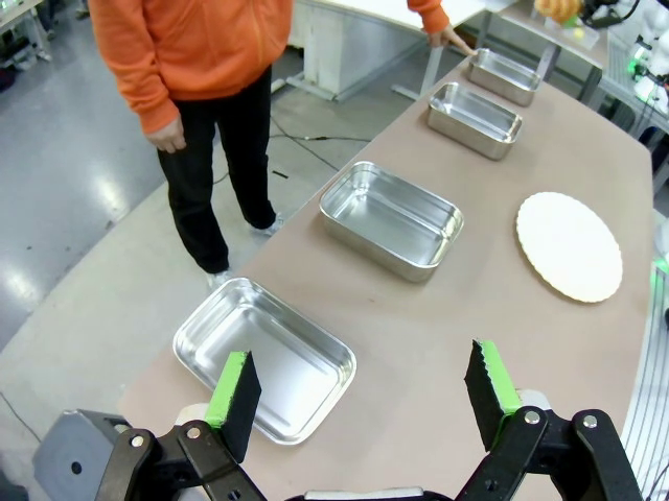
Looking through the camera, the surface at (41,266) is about 1.504 metres away.
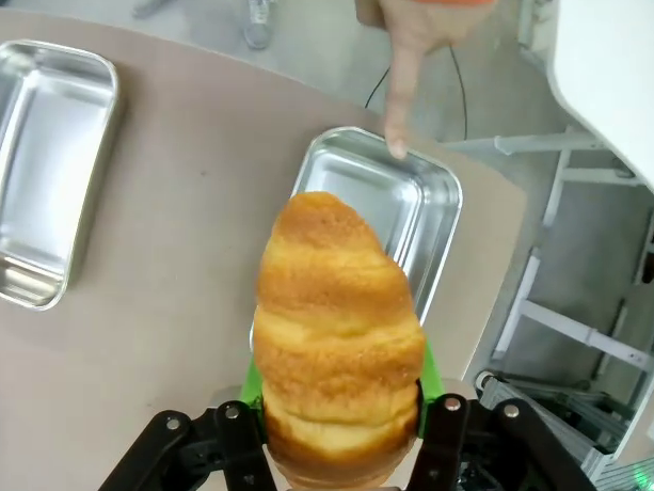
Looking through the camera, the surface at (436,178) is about 0.297 metres away.
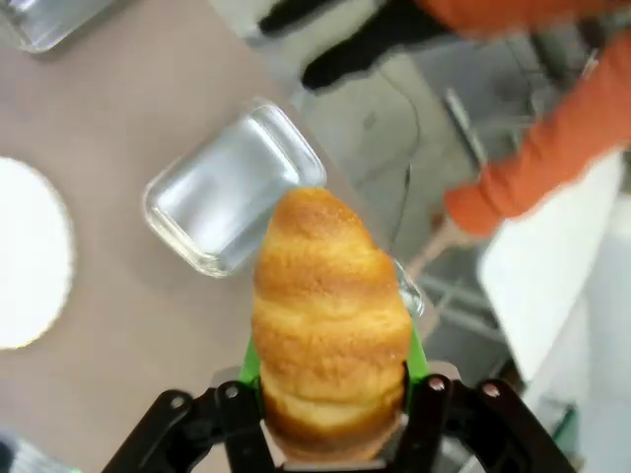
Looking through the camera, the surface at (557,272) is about 0.864 metres away.
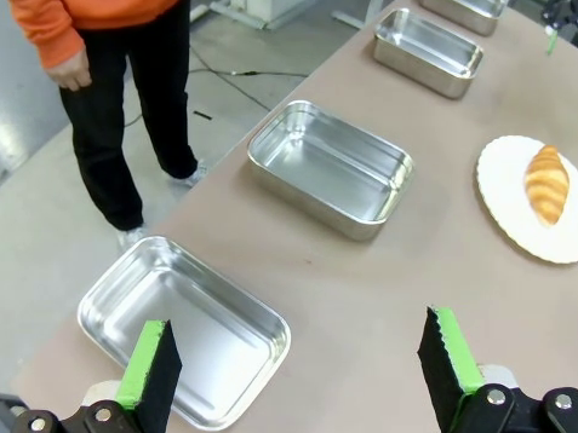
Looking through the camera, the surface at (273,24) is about 2.240 metres away.
